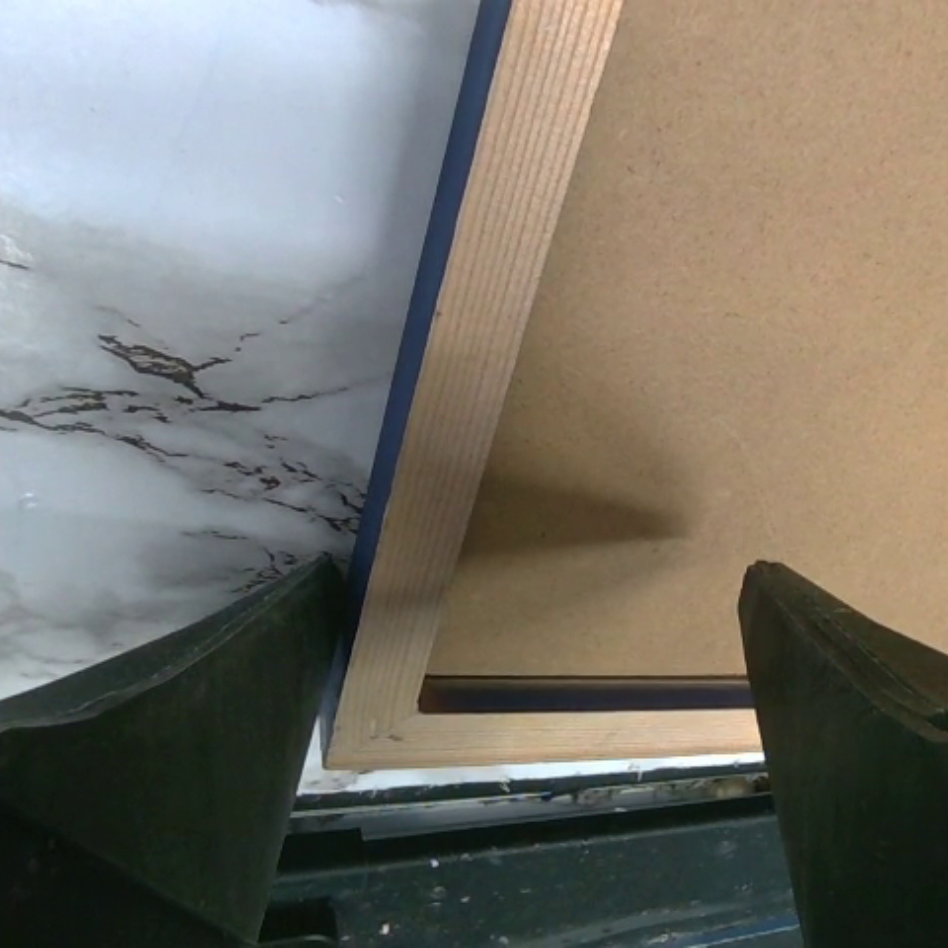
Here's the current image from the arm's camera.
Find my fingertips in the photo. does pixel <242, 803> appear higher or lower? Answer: lower
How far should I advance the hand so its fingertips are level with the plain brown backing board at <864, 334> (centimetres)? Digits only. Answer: 4.5
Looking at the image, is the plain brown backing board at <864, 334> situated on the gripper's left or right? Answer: right
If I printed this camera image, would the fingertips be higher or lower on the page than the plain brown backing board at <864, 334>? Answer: lower
